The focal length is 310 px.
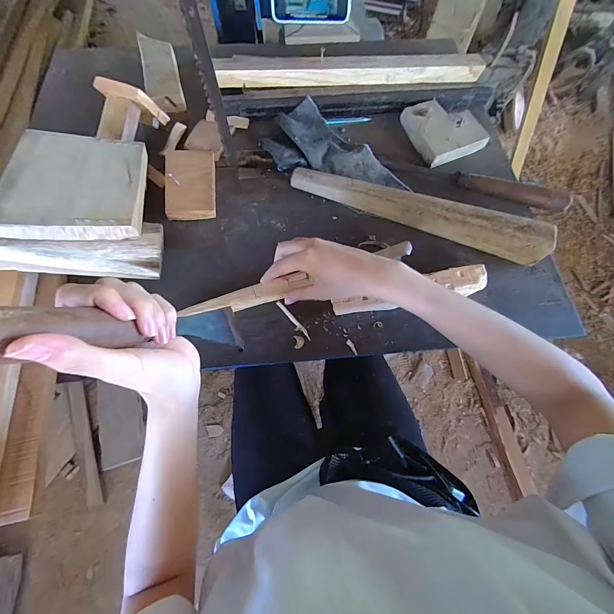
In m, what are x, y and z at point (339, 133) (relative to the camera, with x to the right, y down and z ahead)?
(0.055, -0.297, 0.529)

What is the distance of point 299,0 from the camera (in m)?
0.604

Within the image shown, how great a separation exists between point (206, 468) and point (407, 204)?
0.975 meters

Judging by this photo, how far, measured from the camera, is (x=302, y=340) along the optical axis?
1.268 ft

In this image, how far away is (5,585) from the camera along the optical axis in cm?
83.9

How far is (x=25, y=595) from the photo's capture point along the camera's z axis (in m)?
0.849

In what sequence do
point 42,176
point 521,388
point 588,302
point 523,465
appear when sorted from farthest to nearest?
point 588,302
point 523,465
point 42,176
point 521,388

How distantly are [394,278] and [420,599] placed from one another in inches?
9.94

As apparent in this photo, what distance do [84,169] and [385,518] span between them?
1.699 feet

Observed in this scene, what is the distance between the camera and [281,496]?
47.3 cm

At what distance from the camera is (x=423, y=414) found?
1100 millimetres

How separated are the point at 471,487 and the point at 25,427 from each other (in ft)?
3.872

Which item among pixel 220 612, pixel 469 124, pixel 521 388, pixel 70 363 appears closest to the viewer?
pixel 70 363

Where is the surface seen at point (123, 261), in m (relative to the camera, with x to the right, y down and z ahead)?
(-0.225, -0.056, 0.380)

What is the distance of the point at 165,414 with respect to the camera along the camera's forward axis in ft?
0.777

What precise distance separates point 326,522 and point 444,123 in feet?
1.929

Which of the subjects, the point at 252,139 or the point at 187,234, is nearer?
the point at 187,234

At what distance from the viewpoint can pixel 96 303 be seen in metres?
0.195

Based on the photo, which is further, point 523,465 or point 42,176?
point 523,465

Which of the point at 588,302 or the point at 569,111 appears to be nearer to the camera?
the point at 588,302

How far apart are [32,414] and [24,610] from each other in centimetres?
98.4

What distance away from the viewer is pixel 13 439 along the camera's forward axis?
32.4 cm

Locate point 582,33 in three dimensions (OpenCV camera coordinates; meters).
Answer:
(1.236, -1.223, 1.384)
